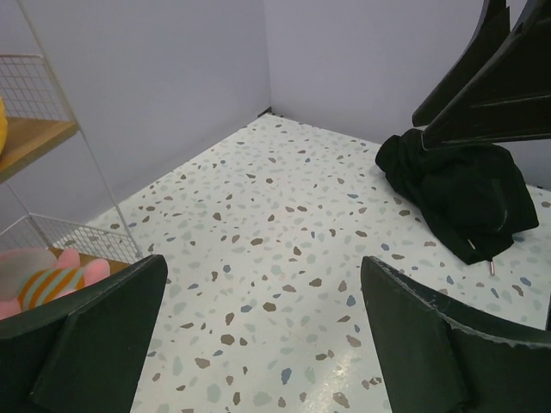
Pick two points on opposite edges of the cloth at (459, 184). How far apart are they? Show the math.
Real span: about 17.7 cm
Opposite edges: (423, 217), (502, 147)
Span in the image = sqrt((502 - 423)^2 + (217 - 147)^2) = 106 px
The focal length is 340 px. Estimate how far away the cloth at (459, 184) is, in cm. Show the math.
Distance from the camera = focal length * real span / span in the image = 340 * 17.7 / 106 = 56.8 cm
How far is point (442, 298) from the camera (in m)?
0.096
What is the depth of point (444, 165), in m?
0.565
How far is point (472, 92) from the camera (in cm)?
20.7
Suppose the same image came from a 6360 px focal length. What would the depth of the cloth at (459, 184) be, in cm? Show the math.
Distance from the camera = focal length * real span / span in the image = 6360 * 17.7 / 106 = 1062.0 cm
